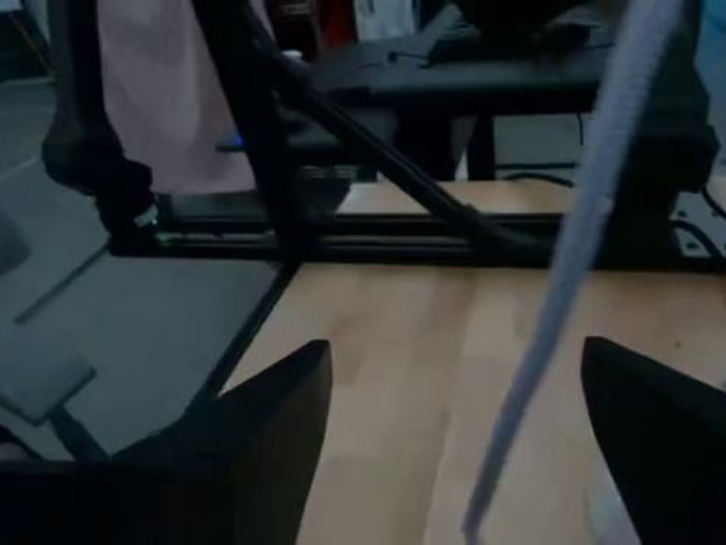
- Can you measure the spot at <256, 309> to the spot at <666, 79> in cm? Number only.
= 42.3
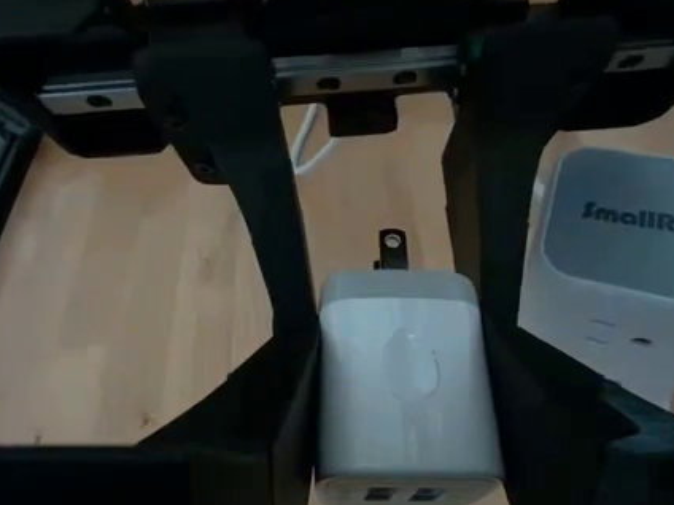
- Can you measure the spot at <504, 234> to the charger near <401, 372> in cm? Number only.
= 4.8
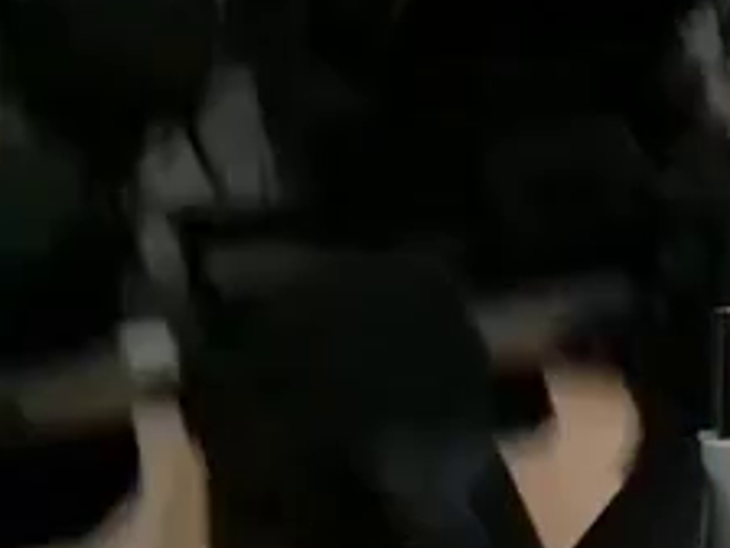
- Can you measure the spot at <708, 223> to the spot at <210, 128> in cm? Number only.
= 38.6
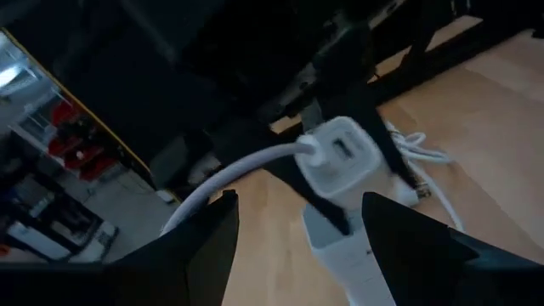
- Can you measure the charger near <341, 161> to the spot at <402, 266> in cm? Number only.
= 6.0
